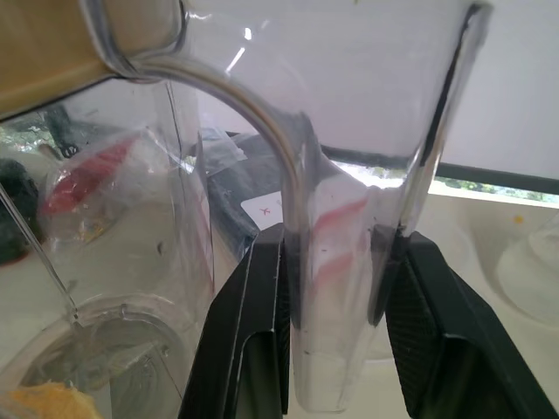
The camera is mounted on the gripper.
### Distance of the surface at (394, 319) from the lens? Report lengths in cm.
7.4

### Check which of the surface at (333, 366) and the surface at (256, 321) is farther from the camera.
surface at (333, 366)

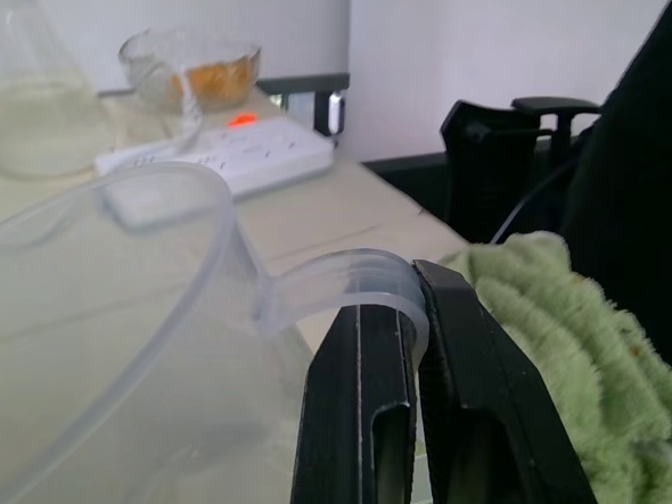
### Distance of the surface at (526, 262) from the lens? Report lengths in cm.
21.5

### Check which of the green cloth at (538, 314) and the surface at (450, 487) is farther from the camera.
green cloth at (538, 314)

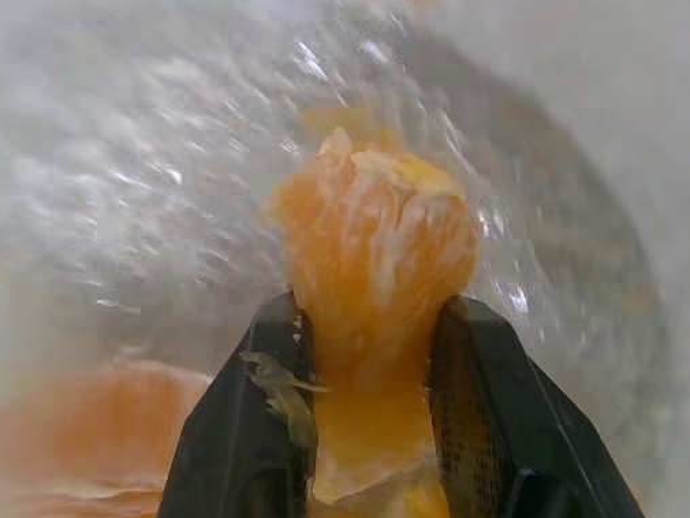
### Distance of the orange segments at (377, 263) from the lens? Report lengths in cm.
8.3

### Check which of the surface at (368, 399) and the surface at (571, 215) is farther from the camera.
surface at (571, 215)

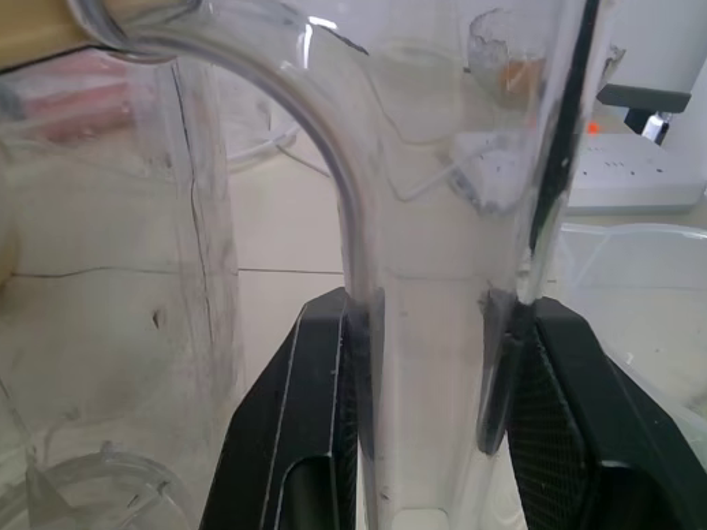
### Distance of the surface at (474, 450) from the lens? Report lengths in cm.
8.3

